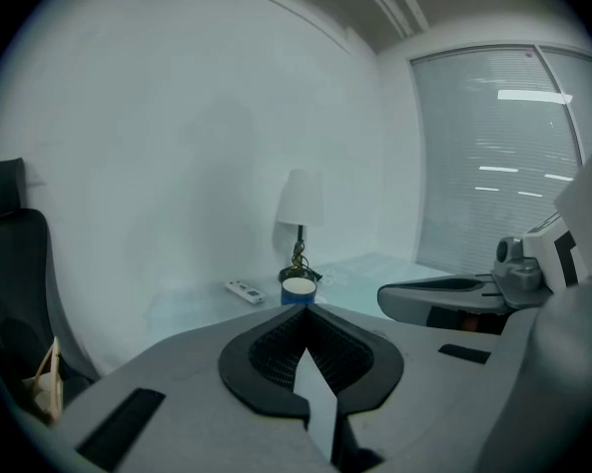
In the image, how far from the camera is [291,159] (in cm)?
52.0

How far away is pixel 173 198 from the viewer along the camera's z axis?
0.342 meters

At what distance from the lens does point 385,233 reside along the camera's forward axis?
962 mm

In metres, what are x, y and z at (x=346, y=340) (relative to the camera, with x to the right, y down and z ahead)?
(0.025, 0.054, 0.066)

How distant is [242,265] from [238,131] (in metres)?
0.438

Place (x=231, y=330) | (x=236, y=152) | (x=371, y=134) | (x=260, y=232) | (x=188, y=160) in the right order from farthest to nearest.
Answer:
(x=371, y=134), (x=260, y=232), (x=236, y=152), (x=188, y=160), (x=231, y=330)

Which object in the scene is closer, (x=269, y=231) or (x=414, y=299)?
(x=414, y=299)

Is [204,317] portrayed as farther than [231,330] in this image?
Yes

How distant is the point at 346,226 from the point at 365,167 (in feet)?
1.253

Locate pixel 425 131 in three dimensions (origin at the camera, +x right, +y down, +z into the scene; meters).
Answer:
(0.846, -0.688, 0.663)

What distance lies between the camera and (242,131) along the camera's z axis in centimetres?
40.5

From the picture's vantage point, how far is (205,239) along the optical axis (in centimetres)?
41.2

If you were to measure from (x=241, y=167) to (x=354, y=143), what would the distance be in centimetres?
63.0

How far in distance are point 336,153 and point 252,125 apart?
0.409m

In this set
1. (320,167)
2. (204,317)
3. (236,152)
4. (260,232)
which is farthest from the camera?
(320,167)

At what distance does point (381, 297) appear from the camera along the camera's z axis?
0.433ft

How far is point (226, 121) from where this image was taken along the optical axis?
369 millimetres

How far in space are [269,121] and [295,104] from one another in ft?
0.506

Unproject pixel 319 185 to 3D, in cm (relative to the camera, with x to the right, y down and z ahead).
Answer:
(7.8, -16.8, 47.1)

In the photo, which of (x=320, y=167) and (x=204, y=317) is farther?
(x=320, y=167)

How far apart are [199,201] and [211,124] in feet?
0.765

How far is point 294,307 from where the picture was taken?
3.96 inches

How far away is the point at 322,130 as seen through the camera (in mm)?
574
